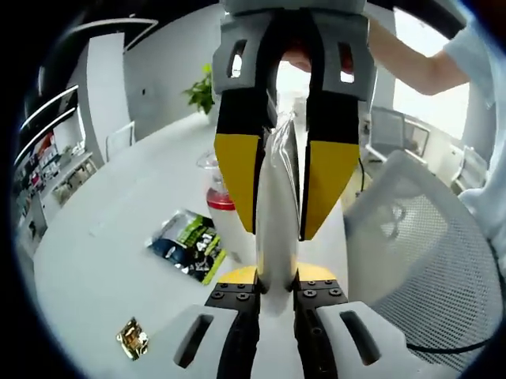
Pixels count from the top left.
(1) Could you estimate how far the potted plant is from the camera?
a) 74 centimetres b) 110 centimetres
Solution: a)
